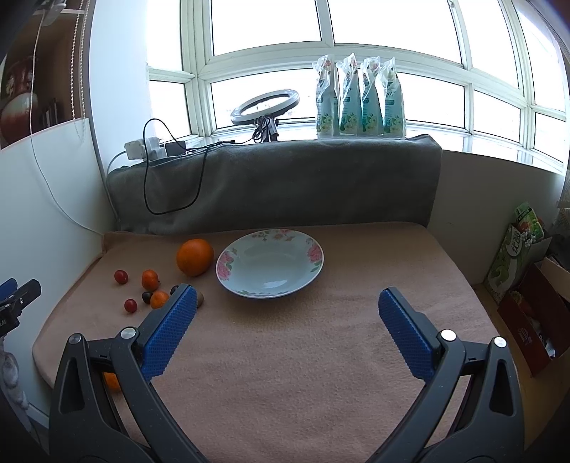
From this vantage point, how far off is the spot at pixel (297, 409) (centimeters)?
Roughly 16.7 centimeters.
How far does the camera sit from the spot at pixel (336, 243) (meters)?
It's 0.419 meters away.
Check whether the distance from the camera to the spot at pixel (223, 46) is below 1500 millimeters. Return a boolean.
True
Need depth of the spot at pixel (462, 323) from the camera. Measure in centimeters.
The spot at pixel (462, 323) sits about 20.7 centimeters away.
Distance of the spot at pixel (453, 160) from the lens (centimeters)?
The spot at pixel (453, 160) sits about 36.6 centimeters away.
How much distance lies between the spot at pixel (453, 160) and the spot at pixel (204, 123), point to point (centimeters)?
I get 115.4 centimeters.
